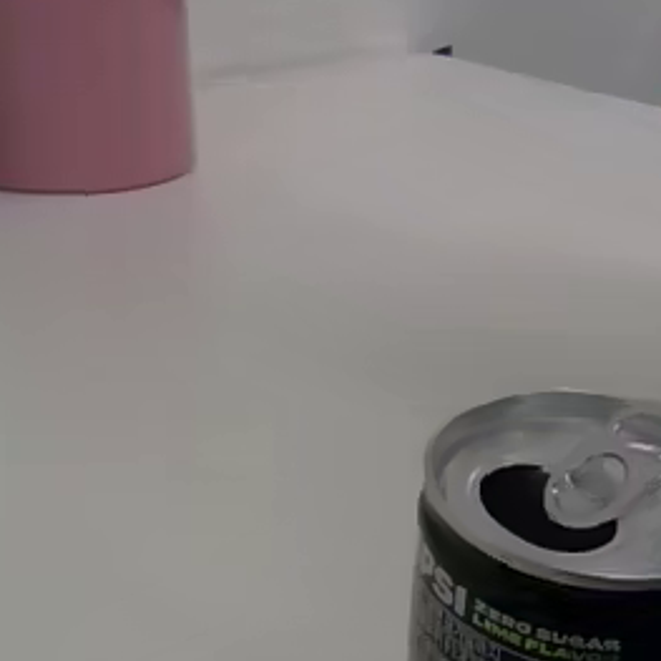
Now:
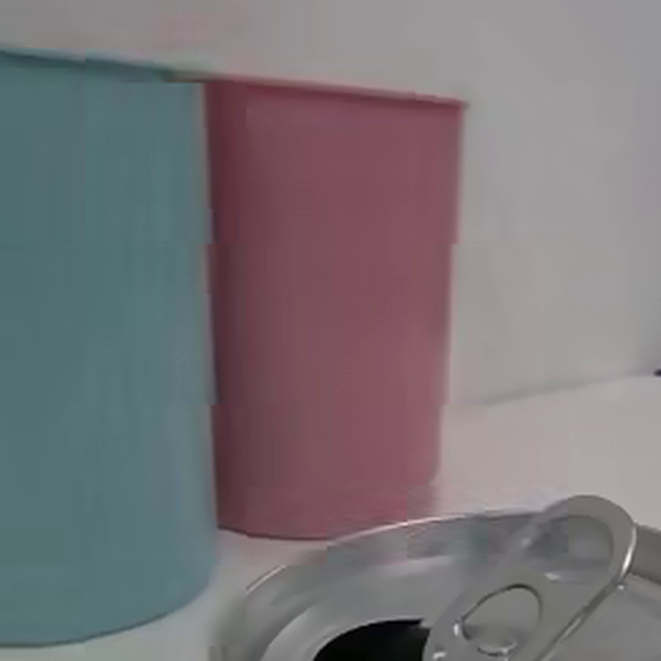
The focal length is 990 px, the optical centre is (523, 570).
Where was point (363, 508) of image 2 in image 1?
[109, 164]
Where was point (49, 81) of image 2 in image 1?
out of view
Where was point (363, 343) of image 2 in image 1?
out of view
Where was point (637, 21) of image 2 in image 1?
out of view
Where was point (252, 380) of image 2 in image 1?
out of view
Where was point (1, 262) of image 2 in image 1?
out of view
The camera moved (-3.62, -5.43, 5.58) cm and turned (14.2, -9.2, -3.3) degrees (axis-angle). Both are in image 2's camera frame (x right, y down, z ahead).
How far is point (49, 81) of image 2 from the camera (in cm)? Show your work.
In image 1: out of view, so can't triangulate
Depth by eye ≈ 32.9 cm
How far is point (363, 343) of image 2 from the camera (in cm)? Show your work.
In image 1: out of view, so can't triangulate
Depth by eye ≈ 49.7 cm
